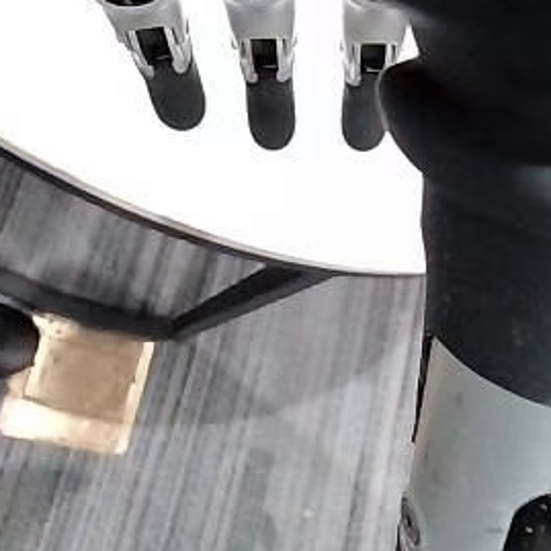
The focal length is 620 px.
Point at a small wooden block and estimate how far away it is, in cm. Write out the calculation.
Position in the image: (76, 398)
Edges: (60, 443), (90, 330)
Span in the image = √((90 - 60)² + (443 - 330)²) = 117 px
Real span ≈ 11.1 cm
Depth = focal length · real span / span in the image = 620 · 11.1 / 117 = 58.8 cm
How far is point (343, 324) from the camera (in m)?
0.753
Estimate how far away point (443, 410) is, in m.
0.084
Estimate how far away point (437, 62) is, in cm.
6.2
